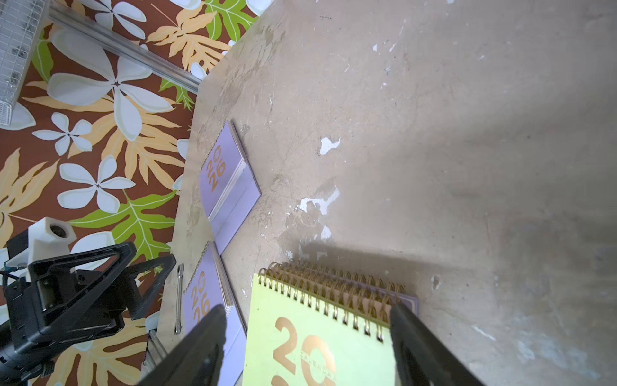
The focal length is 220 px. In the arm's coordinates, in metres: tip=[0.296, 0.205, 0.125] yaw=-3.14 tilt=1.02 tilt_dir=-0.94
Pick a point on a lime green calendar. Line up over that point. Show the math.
Lime green calendar: at (318, 338)
Spot straight below the gripper: (406, 293)
Error right in the picture: about -0.047 m
Error up in the picture: about -0.029 m
Picture right, in the arm's axes = (cos(yaw), sin(yaw)) = (cos(-3.14), sin(-3.14)) = (-1.000, -0.002)
Picture up, in the arm's axes = (-sin(yaw), cos(yaw)) = (0.002, -1.000)
Move = error right * picture right + error up * picture up = -0.047 * (-1.000, -0.002) + (-0.029) * (0.002, -1.000) = (0.047, 0.029) m
Goal = tip + move = (0.296, 0.205) + (0.047, 0.029) = (0.343, 0.234) m
Distance to move = sqrt(0.047^2 + 0.029^2) = 0.055 m
Lined up already (within 0.02 m)? 0.055 >= 0.02, so no
